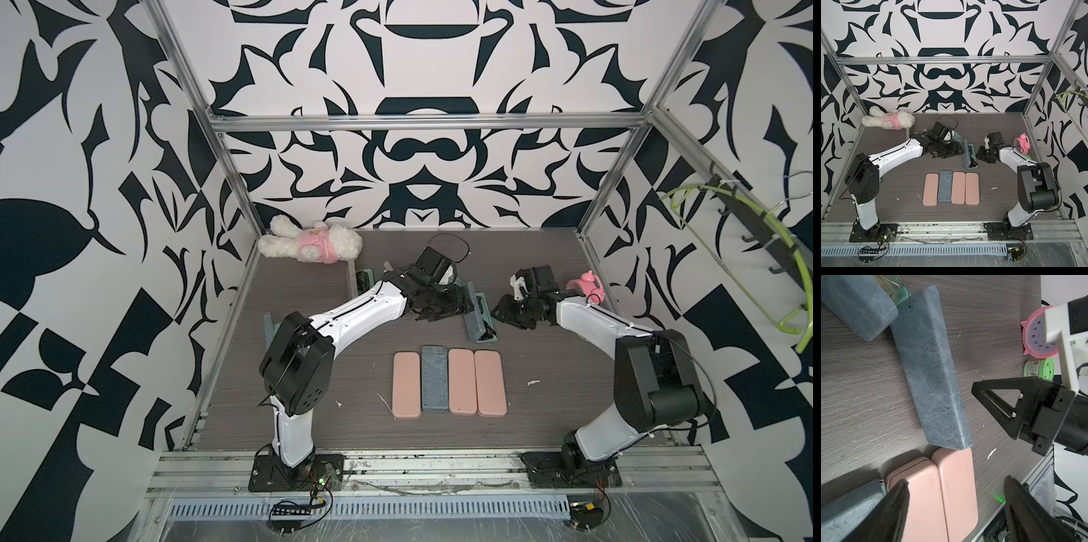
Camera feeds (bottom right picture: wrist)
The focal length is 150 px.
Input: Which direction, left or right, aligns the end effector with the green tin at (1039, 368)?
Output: right
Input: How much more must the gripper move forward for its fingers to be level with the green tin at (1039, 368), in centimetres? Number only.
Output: 30.5
